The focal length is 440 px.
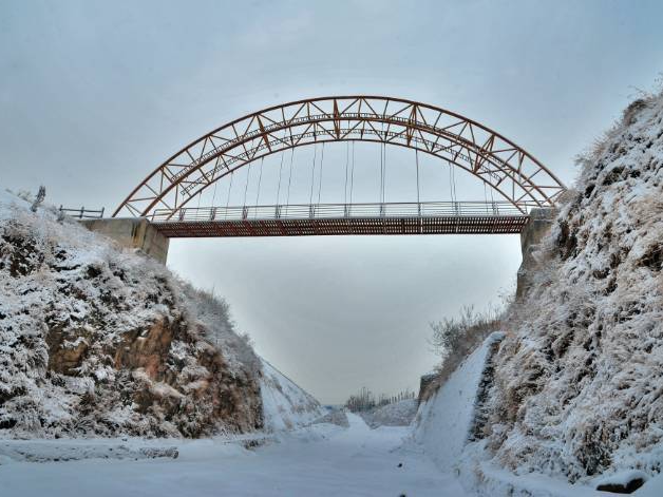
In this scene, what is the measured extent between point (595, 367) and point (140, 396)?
11065 mm

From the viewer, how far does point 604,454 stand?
4.42 m

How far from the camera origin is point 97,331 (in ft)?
38.3

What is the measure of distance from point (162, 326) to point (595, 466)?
1254 cm

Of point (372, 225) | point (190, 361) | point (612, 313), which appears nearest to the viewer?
point (612, 313)

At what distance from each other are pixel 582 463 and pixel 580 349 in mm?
1631

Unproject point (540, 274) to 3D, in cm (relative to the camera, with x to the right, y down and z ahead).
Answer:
(422, 53, 892)

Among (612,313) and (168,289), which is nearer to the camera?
(612,313)

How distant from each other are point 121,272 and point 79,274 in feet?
6.53

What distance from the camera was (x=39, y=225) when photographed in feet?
40.3

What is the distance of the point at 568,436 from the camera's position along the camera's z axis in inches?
202

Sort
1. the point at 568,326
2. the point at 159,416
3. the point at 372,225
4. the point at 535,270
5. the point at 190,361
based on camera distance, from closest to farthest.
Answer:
the point at 568,326 < the point at 535,270 < the point at 159,416 < the point at 190,361 < the point at 372,225

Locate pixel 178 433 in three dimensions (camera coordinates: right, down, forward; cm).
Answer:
(-445, 538, 1259)

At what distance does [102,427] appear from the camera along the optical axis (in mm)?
10232

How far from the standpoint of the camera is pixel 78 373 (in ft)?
34.6

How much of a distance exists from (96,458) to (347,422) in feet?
157

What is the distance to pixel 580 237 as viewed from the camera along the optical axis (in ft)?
24.8

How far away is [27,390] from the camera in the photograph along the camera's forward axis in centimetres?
890

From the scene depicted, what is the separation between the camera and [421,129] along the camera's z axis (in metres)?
25.1

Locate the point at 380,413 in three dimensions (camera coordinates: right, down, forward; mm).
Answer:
(7028, 23692, 62854)

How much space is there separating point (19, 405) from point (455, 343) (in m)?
17.7

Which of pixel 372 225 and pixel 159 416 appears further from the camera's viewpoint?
pixel 372 225
